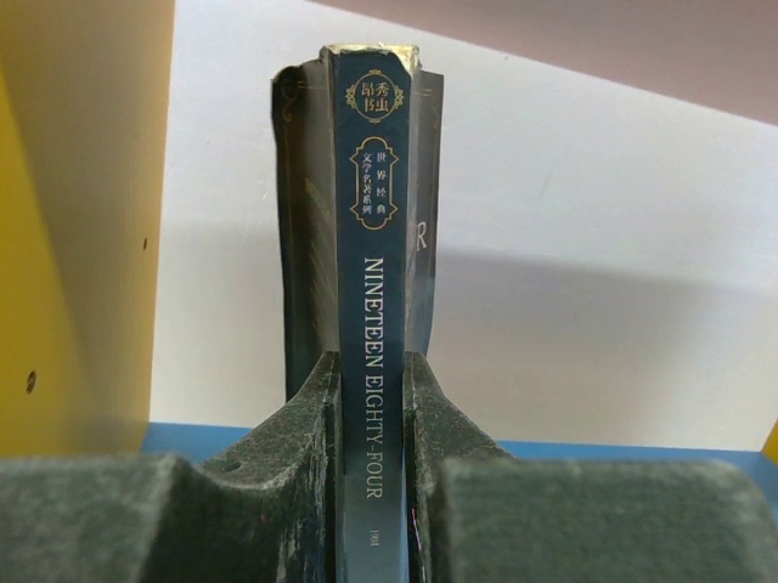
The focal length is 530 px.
- measured fingertip distance to the book @ (358,100): 0.074 meters.
